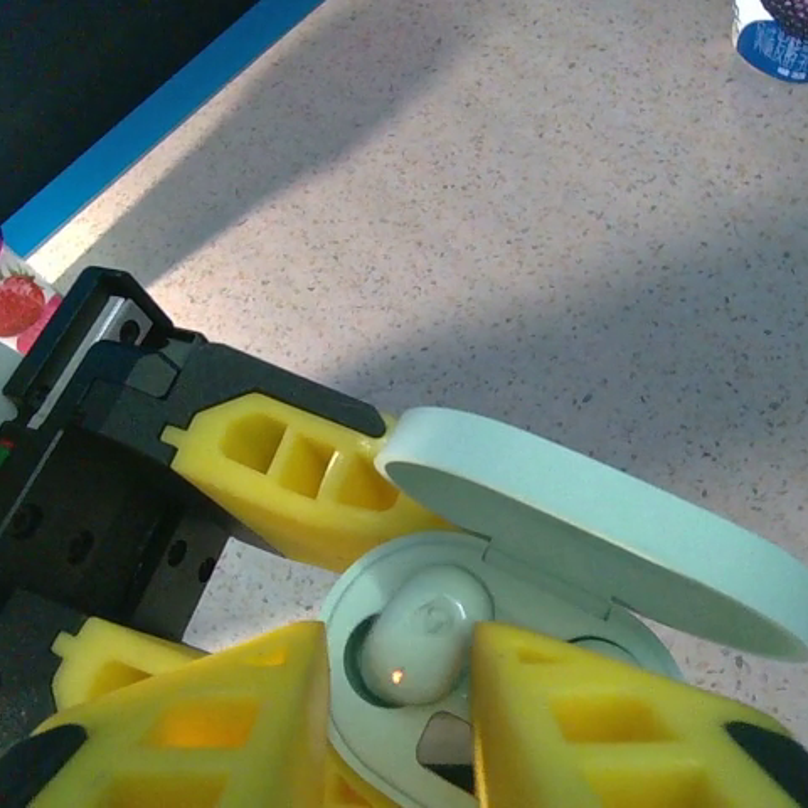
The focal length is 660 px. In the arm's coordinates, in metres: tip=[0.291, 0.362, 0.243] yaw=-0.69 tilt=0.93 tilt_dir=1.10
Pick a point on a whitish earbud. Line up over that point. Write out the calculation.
Whitish earbud: at (421, 635)
Going straight down, the gripper lands at: (407, 657)
Offset right in the image ≈ 0.002 m
Offset up in the image ≈ 0.002 m
Image right, in the arm's axes = (cos(yaw), sin(yaw)) = (cos(-0.69), sin(-0.69)) = (0.771, -0.637)
Image up, in the arm's axes = (-sin(yaw), cos(yaw)) = (0.637, 0.771)
Move = offset right × image right + offset up × image up = 0.002 × (0.771, -0.637) + 0.002 × (0.637, 0.771) = (0.003, 0.000) m
New position = tip + move = (0.291, 0.362) + (0.003, 0.000) = (0.294, 0.362) m
Length of the move = √(0.003² + 0.000²) = 0.003 m
Lined up before moving (within 0.02 m)? 0.003 < 0.02, so yes
